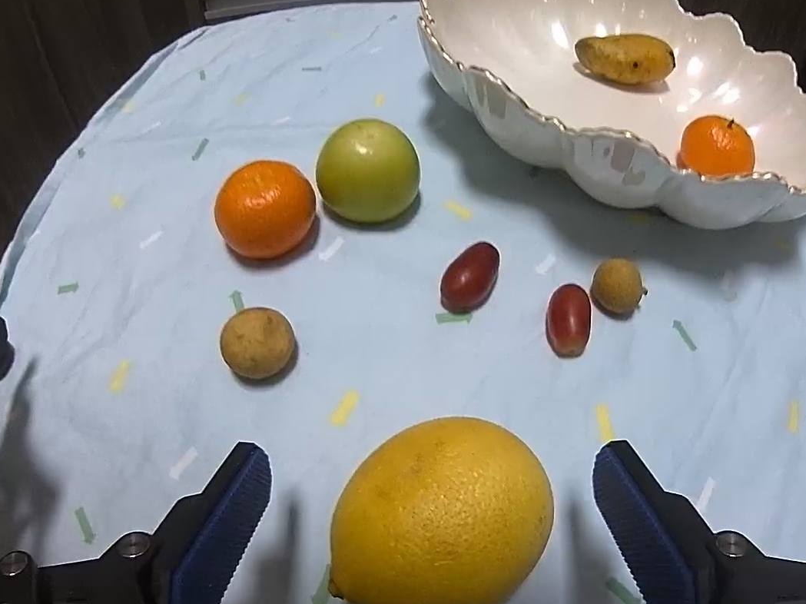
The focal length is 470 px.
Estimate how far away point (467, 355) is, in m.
0.179
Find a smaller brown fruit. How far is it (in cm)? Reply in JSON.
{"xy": [617, 285], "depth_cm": 18.3}
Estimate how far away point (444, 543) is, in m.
0.094
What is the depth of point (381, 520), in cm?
9.9
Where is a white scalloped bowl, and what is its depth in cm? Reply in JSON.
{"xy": [578, 157], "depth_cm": 17.6}
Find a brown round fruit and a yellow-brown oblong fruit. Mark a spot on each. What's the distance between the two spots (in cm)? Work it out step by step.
Brown round fruit: pixel (257, 343), depth ≈ 15.5 cm
Yellow-brown oblong fruit: pixel (626, 58), depth ≈ 26.9 cm
Offset across the image ≈ 26.8 cm
Depth offset = 26.9 - 15.5 = 11.4 cm
Straight-line distance = √(offset across the image² + depth offset²) = √(26.8² + 11.4²) = 29.1 cm
